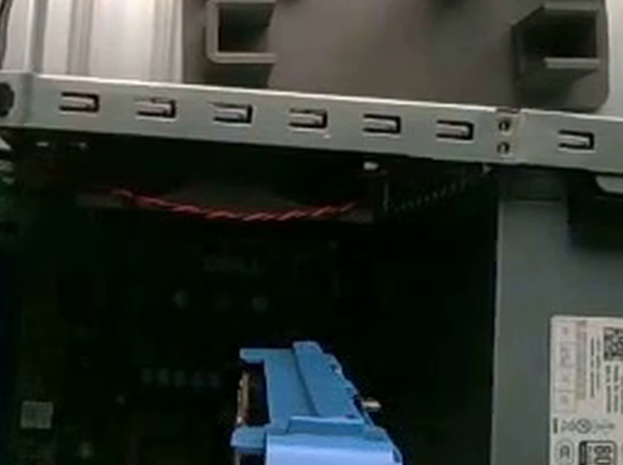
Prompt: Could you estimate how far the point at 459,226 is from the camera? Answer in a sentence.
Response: Relative to the camera, the point at 459,226 sits at a depth of 0.340 m.

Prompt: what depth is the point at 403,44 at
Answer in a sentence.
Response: The image puts the point at 403,44 at a depth of 0.459 m.

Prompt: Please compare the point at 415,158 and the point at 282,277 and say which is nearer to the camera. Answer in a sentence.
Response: Between the point at 415,158 and the point at 282,277, the one closer to the camera is the point at 415,158.

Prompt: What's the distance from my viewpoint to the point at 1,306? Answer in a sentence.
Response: In camera coordinates, the point at 1,306 has a depth of 0.408 m.

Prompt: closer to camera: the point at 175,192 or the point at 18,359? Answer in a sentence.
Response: Comparing the point at 175,192 with the point at 18,359, the nearer to the camera is the point at 175,192.

